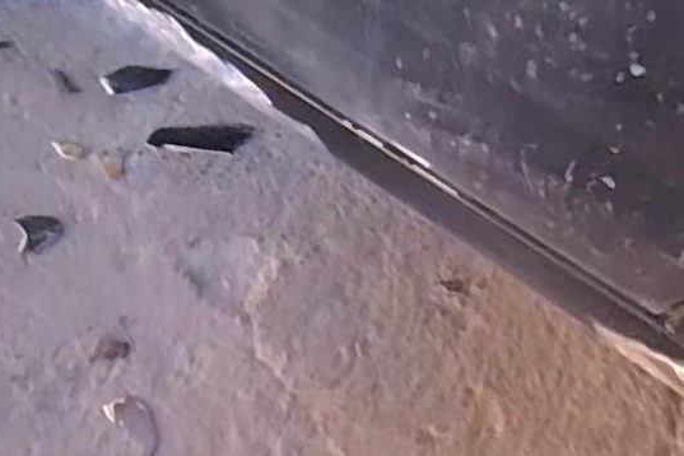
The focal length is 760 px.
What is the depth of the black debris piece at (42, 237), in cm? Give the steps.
Endpoints: (15, 223), (63, 223)
Actual span ≈ 4.6 cm
Apparent span = 63 − 15 = 48 px
Distance from the camera = focal length × actual span / apparent span = 760 × 4.6 / 48 = 72.8 cm
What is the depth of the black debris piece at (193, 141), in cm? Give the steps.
Endpoints: (147, 138), (250, 138)
Actual span ≈ 11.3 cm
Apparent span = 250 − 147 = 103 px
Distance from the camera = focal length × actual span / apparent span = 760 × 11.3 / 103 = 83.4 cm
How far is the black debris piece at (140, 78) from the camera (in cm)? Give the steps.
Endpoints: (102, 85), (172, 69)
Actual span ≈ 8.5 cm
Apparent span = √((172 − 102)² + (85 − 69)²) = 72 px
Distance from the camera = focal length × actual span / apparent span = 760 × 8.5 / 72 = 89.7 cm
